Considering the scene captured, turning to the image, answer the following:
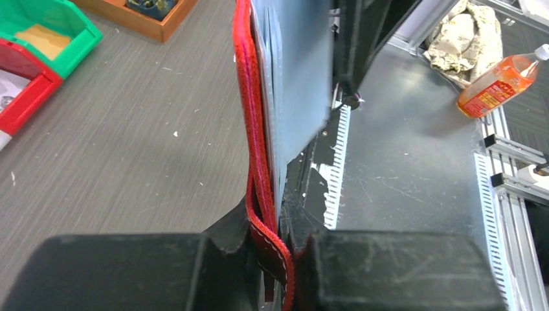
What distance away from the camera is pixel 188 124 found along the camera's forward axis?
0.523 meters

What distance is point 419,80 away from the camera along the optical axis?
0.760 m

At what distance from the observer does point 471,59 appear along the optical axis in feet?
2.547

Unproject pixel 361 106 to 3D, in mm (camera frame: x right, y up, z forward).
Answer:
(206, 120, 659)

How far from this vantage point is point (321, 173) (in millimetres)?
548

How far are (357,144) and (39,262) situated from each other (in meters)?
0.609

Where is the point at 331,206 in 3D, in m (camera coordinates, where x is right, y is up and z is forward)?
(0.106, -0.092, 0.523)

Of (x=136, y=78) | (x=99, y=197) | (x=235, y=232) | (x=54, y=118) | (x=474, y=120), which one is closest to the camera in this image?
(x=235, y=232)

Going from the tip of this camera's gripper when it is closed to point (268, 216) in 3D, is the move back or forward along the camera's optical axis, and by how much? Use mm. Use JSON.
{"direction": "back", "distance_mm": 54}

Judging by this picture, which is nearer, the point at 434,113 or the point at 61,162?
the point at 61,162

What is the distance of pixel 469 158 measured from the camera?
2.219 feet

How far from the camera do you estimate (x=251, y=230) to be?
9.1 cm

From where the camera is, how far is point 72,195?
16.55 inches

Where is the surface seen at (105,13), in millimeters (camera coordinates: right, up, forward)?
(-346, 295, 567)

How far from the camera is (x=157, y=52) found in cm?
57.7

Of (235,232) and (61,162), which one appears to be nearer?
(235,232)

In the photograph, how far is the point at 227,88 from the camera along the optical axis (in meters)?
0.583

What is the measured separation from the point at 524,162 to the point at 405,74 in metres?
0.380

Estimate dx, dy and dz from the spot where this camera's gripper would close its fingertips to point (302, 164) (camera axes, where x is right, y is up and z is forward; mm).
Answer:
(57, 4, 399)

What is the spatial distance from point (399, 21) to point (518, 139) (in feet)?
2.880

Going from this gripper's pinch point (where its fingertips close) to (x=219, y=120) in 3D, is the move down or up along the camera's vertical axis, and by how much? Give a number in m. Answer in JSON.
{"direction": "up", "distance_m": 0.089}

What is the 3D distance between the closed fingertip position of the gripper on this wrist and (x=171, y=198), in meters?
0.353

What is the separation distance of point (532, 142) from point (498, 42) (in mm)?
301

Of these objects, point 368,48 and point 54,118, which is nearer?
point 368,48

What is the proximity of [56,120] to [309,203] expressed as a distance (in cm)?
45.6

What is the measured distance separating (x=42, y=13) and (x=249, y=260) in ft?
2.143

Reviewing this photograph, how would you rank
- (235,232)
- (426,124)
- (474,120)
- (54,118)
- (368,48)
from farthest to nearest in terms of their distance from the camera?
(474,120), (426,124), (54,118), (368,48), (235,232)
